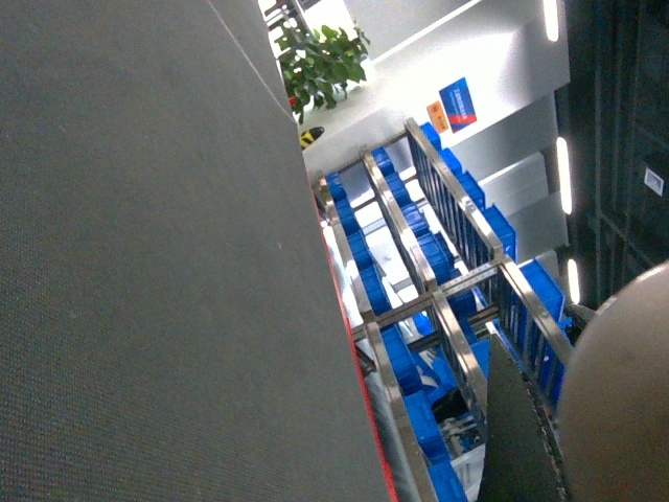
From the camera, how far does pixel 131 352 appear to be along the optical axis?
303 mm

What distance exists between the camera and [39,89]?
0.291 meters

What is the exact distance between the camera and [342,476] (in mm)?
422

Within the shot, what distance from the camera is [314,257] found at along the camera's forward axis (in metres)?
0.650

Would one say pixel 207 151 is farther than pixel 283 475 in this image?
Yes

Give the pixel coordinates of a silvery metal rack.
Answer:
(439, 303)

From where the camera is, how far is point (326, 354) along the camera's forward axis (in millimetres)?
525

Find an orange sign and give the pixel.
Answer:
[437, 115]

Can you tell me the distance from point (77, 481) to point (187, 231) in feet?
0.863

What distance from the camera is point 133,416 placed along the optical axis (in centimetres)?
28.9

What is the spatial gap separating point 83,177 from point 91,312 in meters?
0.103

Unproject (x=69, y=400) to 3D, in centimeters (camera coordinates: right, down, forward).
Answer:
(-15.9, 8.0, 24.1)

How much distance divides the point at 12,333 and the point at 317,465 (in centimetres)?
26.8

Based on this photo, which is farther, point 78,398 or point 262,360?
point 262,360

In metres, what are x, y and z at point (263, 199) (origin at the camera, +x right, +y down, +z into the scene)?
(-0.146, -0.112, 0.758)

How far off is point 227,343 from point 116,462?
0.220m

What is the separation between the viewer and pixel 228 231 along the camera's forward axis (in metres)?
0.566

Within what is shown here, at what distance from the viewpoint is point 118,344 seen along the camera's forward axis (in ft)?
0.956

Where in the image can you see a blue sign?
(457, 101)

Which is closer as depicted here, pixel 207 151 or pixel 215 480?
pixel 215 480
